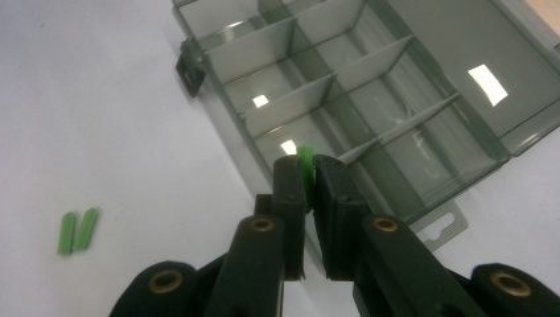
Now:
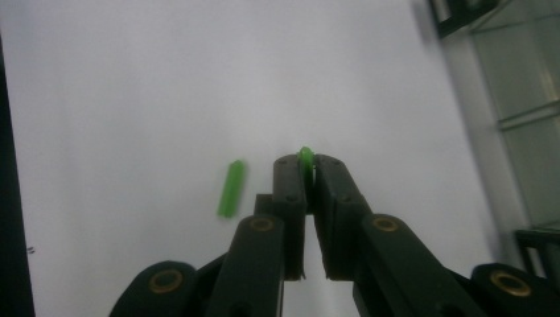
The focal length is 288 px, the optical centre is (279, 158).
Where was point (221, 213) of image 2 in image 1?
[60, 252]
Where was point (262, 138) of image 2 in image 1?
[86, 191]
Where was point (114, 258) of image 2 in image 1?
out of view
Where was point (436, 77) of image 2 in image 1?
[201, 120]
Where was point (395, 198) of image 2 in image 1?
[187, 206]
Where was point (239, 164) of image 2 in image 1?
[70, 213]
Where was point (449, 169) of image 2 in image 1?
[221, 177]
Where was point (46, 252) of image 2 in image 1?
out of view
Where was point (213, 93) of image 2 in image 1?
[46, 169]
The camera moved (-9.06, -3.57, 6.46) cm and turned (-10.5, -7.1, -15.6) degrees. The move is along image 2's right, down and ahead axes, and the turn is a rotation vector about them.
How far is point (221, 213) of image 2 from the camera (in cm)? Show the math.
Match in image 1: (60, 252)
Lens distortion: small
Corrected for the turn = (60, 252) rotated by (10.5, 7.1, 15.6) degrees = (107, 141)
Parallax in x = 107 - 221 = -114 px
Pixels from centre = 107 - 279 = -172 px
Depth = (focal length · move right - pixels from centre · move ahead) / parallax = (288 · (-9.06) - (-172) · 6.46) / (-114) = (-2609.28 - (-1111.12)) / (-114) = -1498.16 / (-114) = 13.1 cm
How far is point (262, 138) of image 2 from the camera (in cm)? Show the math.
Match in image 1: (86, 191)
Lens distortion: small
Corrected for the turn = (86, 191) rotated by (10.5, 7.1, 15.6) degrees = (137, 93)
Parallax in x = 137 - 262 = -125 px
Pixels from centre = 137 - 279 = -142 px
Depth = (focal length · move right - pixels from centre · move ahead) / parallax = (288 · (-9.06) - (-142) · 6.46) / (-125) = (-2609.28 - (-917.32)) / (-125) = -1691.96 / (-125) = 13.5 cm
